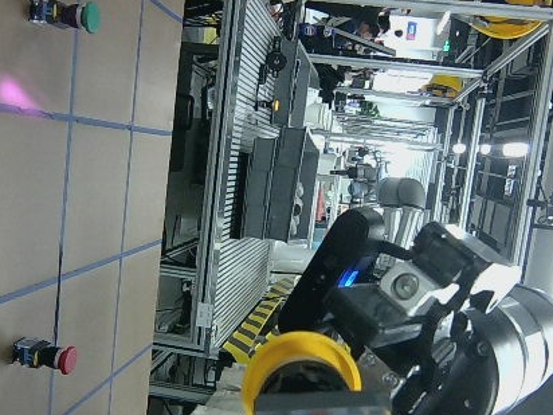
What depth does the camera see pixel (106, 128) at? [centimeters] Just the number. 103.8
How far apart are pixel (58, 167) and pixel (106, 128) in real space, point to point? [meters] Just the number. 0.165
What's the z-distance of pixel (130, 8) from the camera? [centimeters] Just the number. 107.6
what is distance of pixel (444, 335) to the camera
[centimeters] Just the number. 23.4
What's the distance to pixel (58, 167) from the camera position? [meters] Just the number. 0.893
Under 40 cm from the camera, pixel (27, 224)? nope
